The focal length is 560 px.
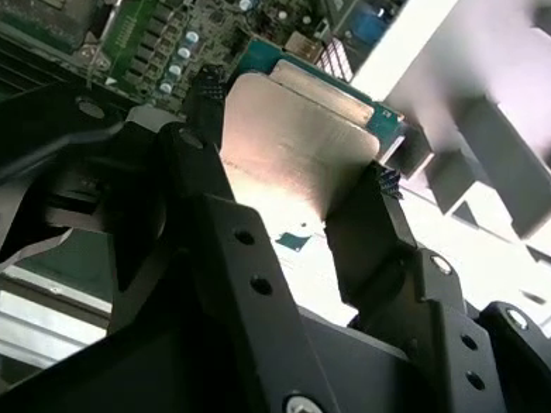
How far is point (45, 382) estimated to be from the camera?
6.1 centimetres

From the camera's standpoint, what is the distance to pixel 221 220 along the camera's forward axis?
86 mm

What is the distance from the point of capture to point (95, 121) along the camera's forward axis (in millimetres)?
100

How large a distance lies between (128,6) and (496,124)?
259 mm

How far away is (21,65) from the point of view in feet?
1.22

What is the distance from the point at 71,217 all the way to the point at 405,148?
0.34 m

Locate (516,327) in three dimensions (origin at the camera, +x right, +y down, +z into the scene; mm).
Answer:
(46, 23, 110)

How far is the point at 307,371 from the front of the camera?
0.228 feet

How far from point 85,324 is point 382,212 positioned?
0.22 m

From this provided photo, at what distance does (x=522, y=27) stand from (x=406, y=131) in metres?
0.10

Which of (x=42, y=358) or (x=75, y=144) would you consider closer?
(x=75, y=144)

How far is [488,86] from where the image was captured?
1.332 feet

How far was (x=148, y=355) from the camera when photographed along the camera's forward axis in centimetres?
6.9

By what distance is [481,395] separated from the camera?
8.4 centimetres

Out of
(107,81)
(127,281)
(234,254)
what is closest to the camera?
(234,254)

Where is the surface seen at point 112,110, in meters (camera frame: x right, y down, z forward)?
(-0.032, -0.019, 0.107)

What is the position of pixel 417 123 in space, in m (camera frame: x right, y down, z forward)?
(0.106, -0.062, 0.423)

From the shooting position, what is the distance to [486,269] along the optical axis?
51.6cm

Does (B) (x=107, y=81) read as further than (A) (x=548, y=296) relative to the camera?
No

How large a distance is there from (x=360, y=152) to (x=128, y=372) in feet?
0.32

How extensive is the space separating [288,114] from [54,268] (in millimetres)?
204

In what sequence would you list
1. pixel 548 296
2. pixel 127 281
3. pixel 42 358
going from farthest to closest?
pixel 548 296 → pixel 42 358 → pixel 127 281

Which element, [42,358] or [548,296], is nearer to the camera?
[42,358]
